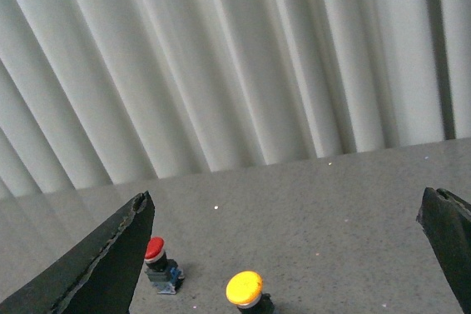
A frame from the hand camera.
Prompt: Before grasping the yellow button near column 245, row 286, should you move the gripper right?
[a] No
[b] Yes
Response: a

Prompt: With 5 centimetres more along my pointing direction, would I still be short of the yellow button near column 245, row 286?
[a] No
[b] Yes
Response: b

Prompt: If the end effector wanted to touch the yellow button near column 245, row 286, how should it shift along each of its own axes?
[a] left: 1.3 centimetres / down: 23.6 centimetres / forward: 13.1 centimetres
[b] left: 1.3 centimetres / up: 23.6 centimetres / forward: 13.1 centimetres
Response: a

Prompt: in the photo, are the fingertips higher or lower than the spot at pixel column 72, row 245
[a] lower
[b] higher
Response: b

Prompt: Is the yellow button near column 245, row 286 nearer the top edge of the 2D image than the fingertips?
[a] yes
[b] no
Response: b

